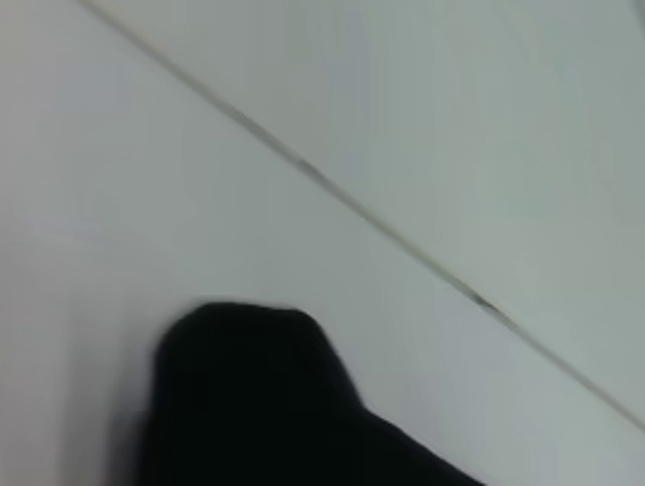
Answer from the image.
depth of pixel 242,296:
36.9cm
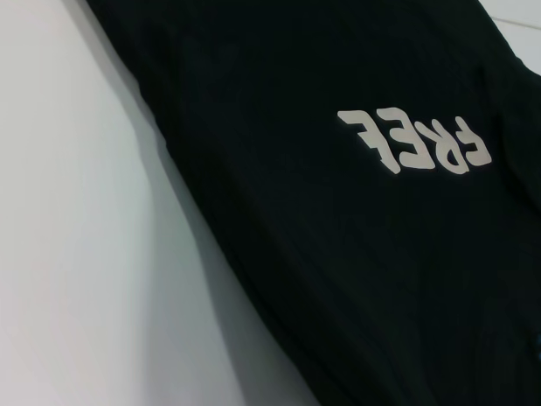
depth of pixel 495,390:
29.3cm
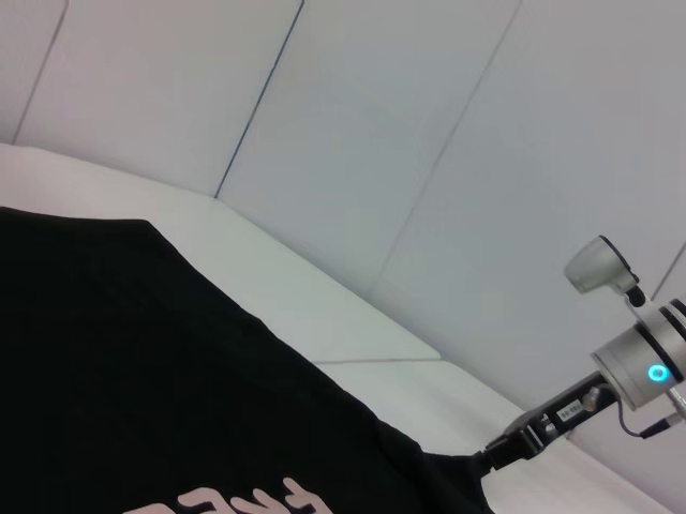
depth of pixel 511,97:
101.3cm
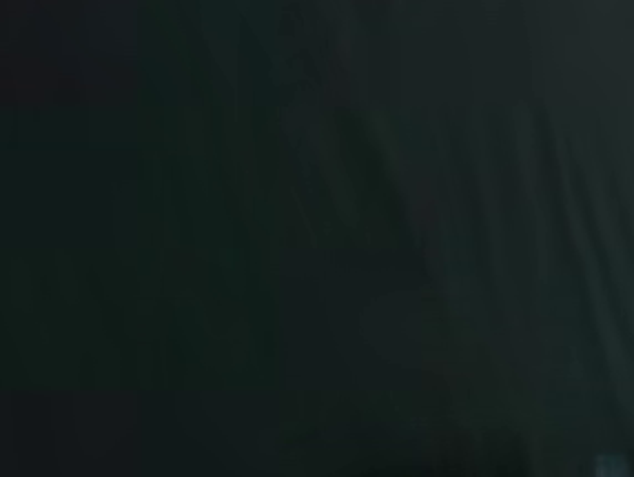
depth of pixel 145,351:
27.0cm
